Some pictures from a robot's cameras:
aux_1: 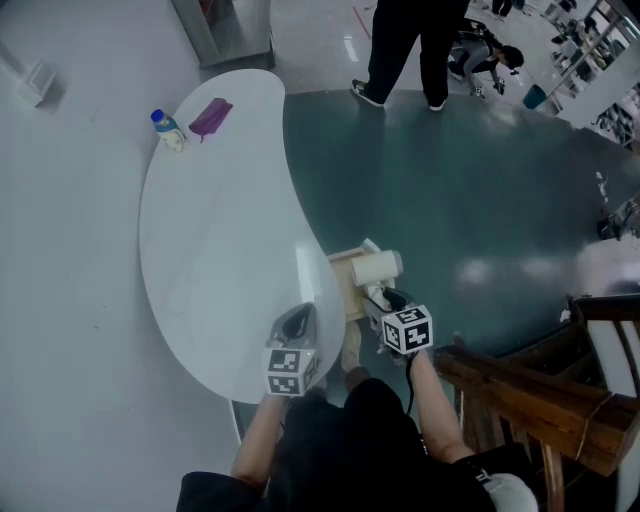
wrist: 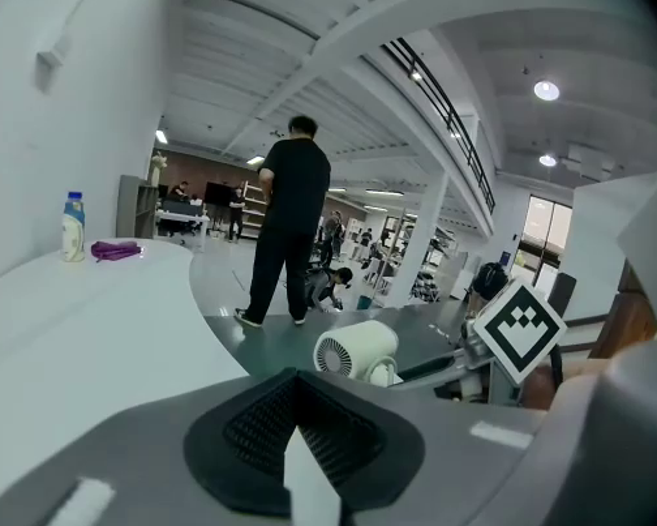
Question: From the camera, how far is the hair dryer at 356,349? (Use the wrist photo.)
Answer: 221 mm

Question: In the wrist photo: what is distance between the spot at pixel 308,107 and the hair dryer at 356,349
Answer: 3341 mm

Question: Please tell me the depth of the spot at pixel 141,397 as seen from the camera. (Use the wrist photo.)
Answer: 141 mm

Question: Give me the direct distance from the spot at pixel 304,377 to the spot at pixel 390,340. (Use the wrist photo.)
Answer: 204 mm

